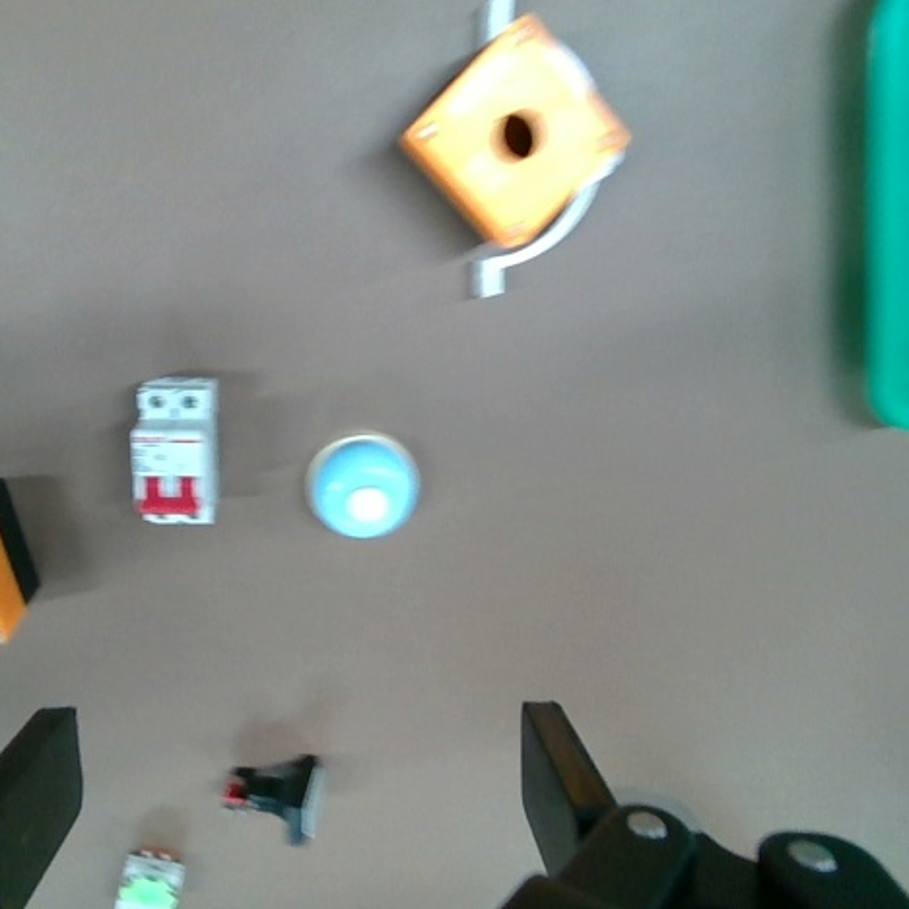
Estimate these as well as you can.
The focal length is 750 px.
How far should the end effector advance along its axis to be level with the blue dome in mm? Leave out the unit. 268
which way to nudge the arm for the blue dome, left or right right
